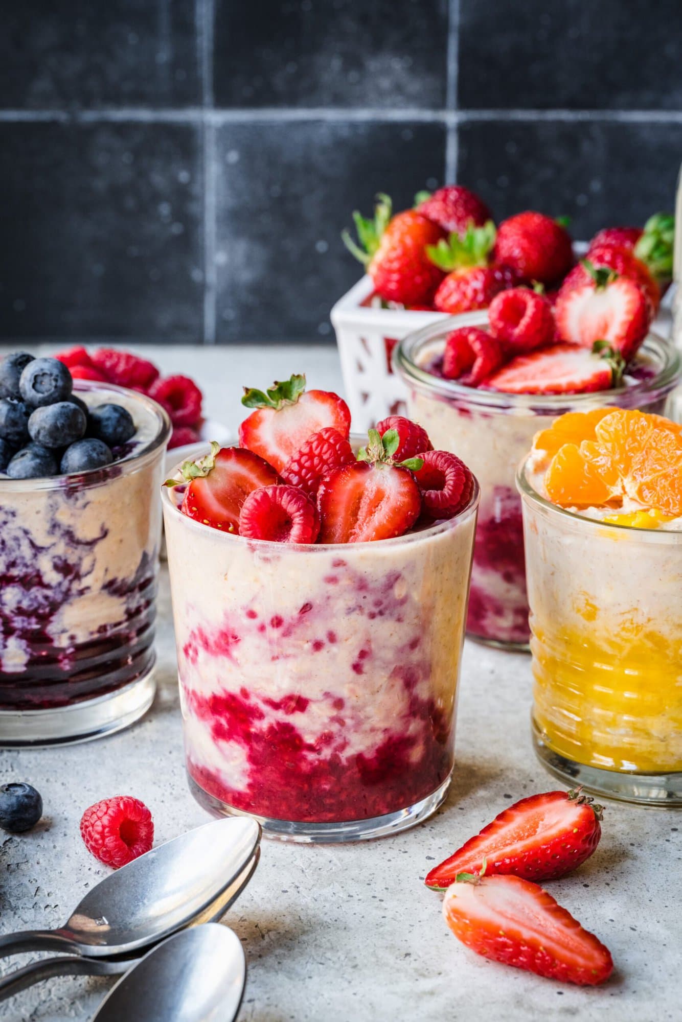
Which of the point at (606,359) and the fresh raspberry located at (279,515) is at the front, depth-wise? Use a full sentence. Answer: Checking the point at (606,359) against the fresh raspberry located at (279,515), the one with less depth is the fresh raspberry located at (279,515).
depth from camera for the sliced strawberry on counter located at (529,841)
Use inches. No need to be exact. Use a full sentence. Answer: Relative to the camera, the sliced strawberry on counter located at (529,841) sits at a depth of 18 inches.
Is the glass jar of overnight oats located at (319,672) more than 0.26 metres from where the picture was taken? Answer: Yep
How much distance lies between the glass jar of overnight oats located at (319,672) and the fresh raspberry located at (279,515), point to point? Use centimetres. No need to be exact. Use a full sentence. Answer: Going straight from the glass jar of overnight oats located at (319,672) to the fresh raspberry located at (279,515) covers 4 centimetres.
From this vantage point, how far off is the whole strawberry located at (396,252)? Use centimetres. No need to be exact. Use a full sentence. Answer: The whole strawberry located at (396,252) has a depth from the camera of 68 centimetres.
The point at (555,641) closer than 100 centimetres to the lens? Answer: Yep
